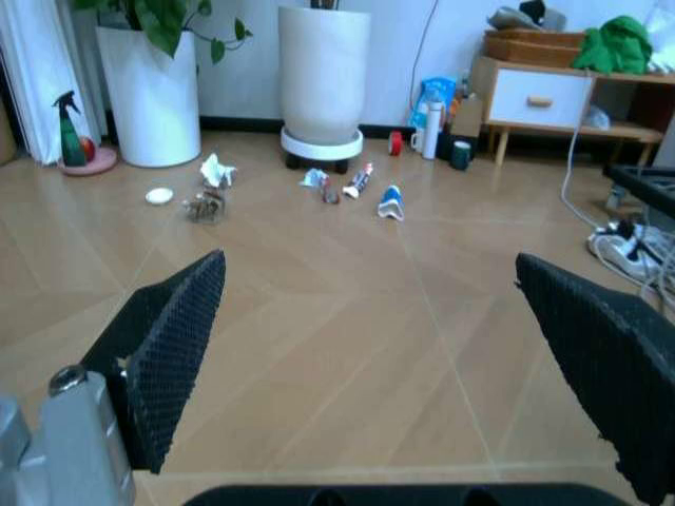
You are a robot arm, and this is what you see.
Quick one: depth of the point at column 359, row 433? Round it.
25 inches.
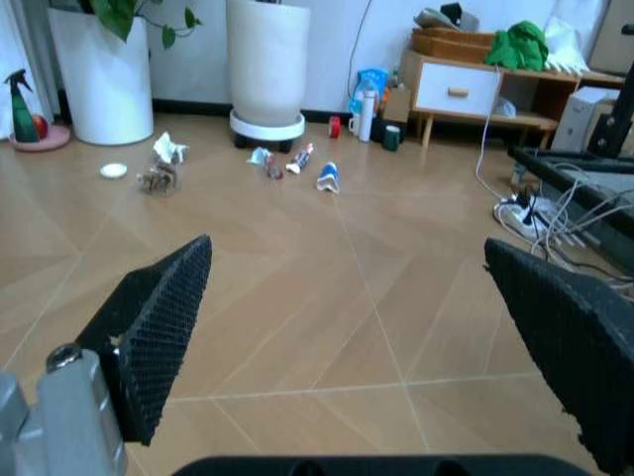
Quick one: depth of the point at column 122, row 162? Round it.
53 inches.
